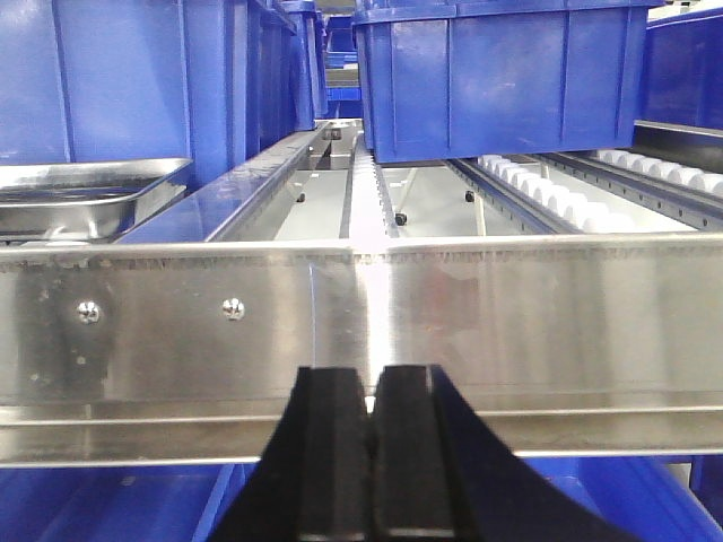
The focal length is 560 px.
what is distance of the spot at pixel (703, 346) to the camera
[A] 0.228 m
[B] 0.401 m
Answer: [A]
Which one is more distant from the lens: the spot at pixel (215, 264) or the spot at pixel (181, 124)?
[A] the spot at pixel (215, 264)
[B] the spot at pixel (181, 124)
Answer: [B]
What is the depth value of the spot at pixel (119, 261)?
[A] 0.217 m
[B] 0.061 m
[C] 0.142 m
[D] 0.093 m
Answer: [A]
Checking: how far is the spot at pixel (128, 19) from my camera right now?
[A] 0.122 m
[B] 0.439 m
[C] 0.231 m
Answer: [B]
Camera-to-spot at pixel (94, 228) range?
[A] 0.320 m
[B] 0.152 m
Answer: [A]
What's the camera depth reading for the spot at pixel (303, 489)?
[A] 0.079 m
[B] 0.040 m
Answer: [A]
